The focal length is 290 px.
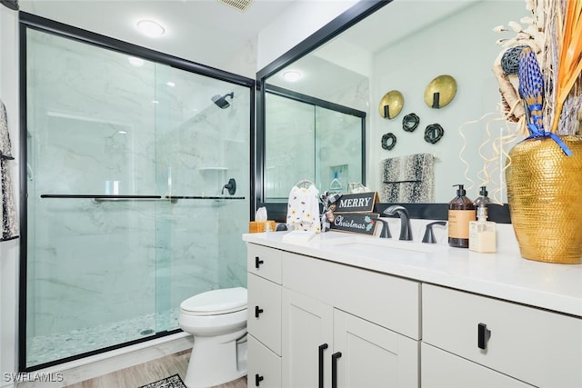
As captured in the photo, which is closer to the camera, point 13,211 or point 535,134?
point 535,134

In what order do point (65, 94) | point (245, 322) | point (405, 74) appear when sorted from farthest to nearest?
point (65, 94) > point (245, 322) > point (405, 74)

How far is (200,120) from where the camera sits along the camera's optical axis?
2555 mm

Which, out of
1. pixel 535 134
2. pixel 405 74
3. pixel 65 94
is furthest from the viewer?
pixel 65 94

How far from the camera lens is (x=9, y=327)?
58.6 inches

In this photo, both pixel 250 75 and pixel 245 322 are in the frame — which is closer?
pixel 245 322

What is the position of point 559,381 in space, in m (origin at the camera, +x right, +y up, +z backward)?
(0.47, -0.33, -0.50)

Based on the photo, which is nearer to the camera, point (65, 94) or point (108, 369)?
point (108, 369)

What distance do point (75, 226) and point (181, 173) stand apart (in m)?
0.92

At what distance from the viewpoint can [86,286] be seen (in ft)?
7.57

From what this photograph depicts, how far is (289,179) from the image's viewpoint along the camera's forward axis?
2068 mm

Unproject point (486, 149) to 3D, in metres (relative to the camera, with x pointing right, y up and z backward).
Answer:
(0.72, 0.16, -1.05)

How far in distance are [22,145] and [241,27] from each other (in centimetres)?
164

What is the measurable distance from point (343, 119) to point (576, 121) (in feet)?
3.40

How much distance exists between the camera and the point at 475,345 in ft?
1.98

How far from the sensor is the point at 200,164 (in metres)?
2.50

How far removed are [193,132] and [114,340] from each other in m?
1.69

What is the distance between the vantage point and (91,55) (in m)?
2.21

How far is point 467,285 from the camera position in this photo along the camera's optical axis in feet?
2.00

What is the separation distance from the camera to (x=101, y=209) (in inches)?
93.7

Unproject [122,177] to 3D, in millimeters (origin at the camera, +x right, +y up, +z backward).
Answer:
(-1447, 140, -2445)

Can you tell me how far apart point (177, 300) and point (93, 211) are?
3.33 ft

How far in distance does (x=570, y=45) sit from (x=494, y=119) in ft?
1.03
